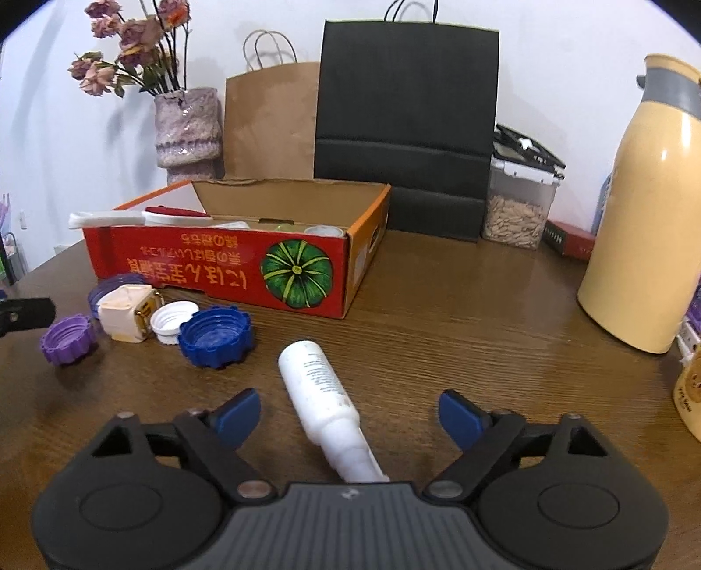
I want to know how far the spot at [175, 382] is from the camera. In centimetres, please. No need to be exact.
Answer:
about 19 cm
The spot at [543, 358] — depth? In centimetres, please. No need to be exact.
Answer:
about 23 cm
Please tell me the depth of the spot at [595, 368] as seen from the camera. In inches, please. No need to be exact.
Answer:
about 9 in
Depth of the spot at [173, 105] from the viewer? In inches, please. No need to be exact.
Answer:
about 17 in
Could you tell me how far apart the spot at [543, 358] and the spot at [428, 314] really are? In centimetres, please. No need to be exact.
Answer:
about 11 cm
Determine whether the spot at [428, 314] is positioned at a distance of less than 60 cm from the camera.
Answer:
yes
